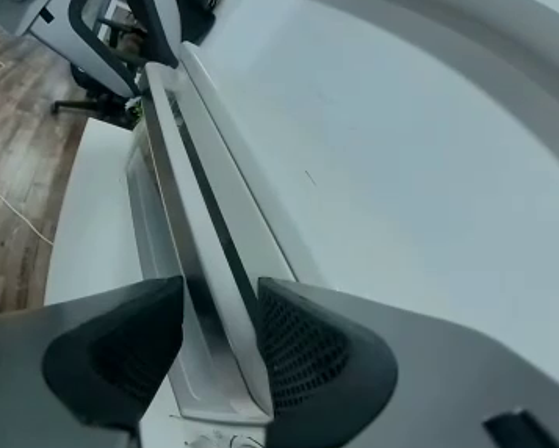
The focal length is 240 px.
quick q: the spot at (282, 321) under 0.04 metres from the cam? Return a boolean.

False

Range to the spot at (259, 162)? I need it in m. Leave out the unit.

0.14

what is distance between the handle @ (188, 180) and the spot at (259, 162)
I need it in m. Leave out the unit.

0.04

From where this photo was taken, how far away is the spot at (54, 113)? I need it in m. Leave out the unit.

0.94

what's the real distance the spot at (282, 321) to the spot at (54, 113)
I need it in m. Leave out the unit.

1.79

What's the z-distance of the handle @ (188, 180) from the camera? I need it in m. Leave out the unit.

0.12

